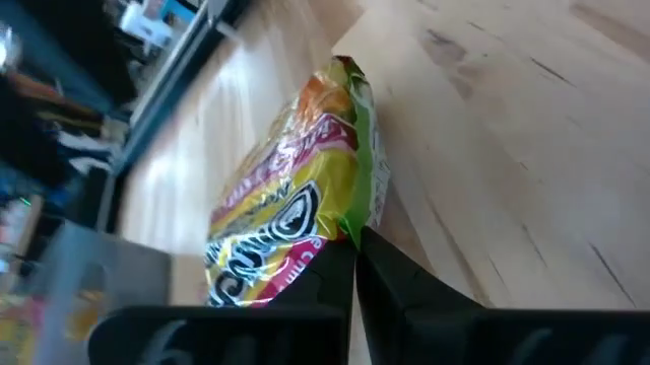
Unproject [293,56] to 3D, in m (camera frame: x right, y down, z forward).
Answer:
(-0.022, -0.084, 0.214)

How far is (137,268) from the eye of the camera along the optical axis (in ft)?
0.87

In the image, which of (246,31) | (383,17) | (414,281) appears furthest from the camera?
(246,31)

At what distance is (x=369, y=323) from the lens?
84 mm

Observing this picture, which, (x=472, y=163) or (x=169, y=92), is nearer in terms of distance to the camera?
(x=472, y=163)

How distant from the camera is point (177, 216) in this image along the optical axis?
278 millimetres

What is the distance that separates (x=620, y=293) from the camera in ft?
0.25

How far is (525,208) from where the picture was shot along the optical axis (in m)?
0.10

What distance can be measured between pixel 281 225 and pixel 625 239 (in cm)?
9.2

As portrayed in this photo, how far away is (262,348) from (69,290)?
0.839ft

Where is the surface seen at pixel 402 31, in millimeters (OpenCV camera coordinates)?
(35, -70, 150)

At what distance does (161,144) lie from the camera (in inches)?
14.55

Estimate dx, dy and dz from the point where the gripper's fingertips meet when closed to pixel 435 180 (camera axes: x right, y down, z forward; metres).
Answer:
(0.029, -0.021, 0.009)

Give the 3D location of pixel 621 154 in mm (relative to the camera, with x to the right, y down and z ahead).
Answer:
(75, -8, 83)

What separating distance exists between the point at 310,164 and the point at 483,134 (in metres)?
0.06

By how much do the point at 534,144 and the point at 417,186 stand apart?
40 millimetres

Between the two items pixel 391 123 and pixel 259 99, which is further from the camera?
pixel 259 99

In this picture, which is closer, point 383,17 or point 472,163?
point 472,163

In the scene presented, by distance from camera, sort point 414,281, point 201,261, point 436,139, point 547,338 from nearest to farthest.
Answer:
point 547,338 → point 414,281 → point 436,139 → point 201,261

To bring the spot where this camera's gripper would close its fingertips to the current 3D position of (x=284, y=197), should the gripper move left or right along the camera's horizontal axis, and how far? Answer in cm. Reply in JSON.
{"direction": "left", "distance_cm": 2.5}

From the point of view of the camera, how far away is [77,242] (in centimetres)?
24.1

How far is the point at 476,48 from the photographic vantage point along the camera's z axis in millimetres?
121

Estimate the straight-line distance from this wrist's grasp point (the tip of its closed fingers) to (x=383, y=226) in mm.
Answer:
23

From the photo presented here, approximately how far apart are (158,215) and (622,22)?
0.34m

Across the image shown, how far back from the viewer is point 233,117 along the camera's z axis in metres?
0.26

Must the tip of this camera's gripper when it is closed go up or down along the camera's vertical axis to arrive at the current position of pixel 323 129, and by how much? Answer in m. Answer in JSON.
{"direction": "up", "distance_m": 0.038}

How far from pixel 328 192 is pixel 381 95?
7.0 centimetres
